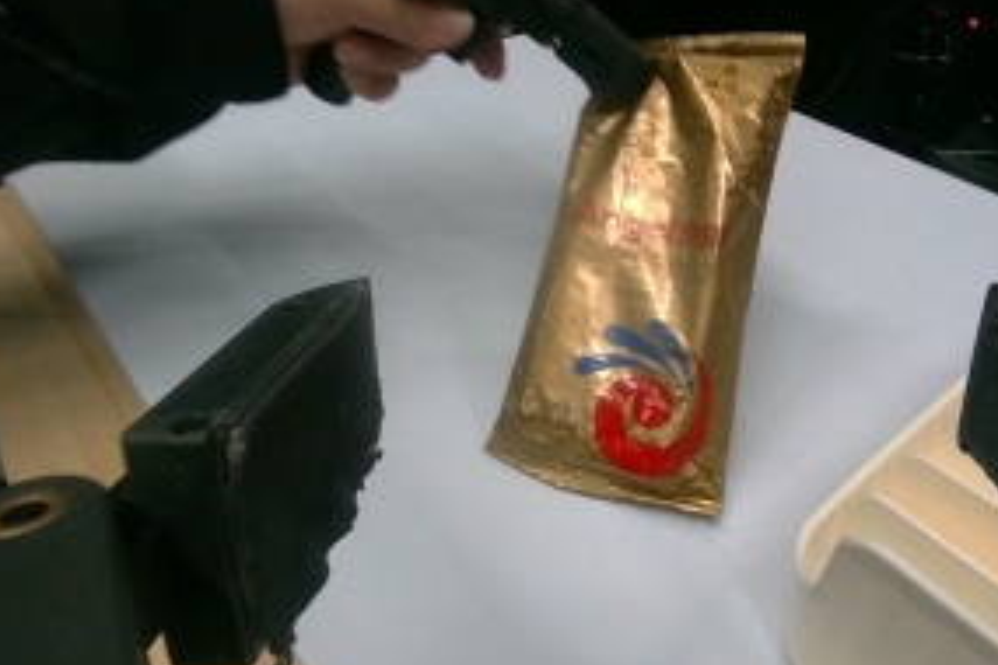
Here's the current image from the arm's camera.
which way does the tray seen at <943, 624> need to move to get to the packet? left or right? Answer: Left
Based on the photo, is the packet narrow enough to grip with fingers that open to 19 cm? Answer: Yep
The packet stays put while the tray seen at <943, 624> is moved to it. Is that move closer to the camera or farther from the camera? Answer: Farther
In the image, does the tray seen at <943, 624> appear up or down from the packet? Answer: Down
